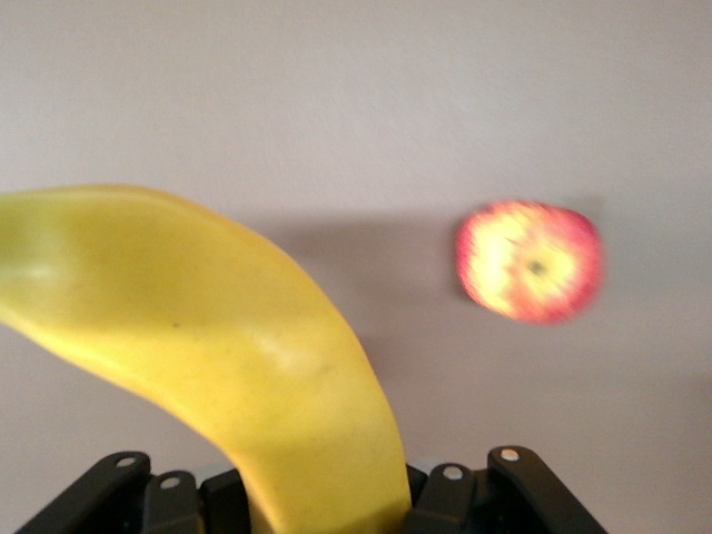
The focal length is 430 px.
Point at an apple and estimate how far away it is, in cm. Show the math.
Location: (530, 256)
Endpoints: (525, 321), (533, 202)
Apparent span = sqrt((533 - 525)**2 + (321 - 202)**2) = 119 px
Physical span ~ 6.1 cm
Depth = focal length * physical span / apparent span = 430 * 6.1 / 119 = 22.0 cm
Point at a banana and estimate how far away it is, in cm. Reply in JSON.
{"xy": [135, 283], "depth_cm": 8.5}
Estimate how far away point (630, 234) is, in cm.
26.9
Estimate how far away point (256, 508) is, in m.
0.09
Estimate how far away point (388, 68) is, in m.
0.25
